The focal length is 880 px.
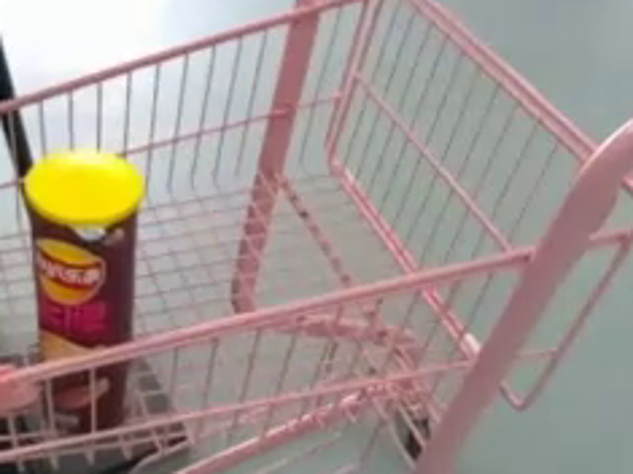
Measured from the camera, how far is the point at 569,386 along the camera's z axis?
1.485 metres

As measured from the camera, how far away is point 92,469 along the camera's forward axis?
1.231 meters

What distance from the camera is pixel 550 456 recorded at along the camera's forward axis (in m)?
1.389

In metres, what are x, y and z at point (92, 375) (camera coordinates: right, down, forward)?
(-0.153, 0.095, 0.585)

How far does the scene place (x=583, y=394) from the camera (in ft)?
4.854

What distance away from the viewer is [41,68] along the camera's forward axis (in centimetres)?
218.9

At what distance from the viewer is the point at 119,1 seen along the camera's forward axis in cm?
245.6

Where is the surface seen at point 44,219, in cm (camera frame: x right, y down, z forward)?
(-16.0, -1.0, 50.7)

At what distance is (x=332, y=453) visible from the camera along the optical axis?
1.326 metres

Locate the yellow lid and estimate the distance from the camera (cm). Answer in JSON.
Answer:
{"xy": [84, 187], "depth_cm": 51.9}

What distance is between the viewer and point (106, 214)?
19.90 inches
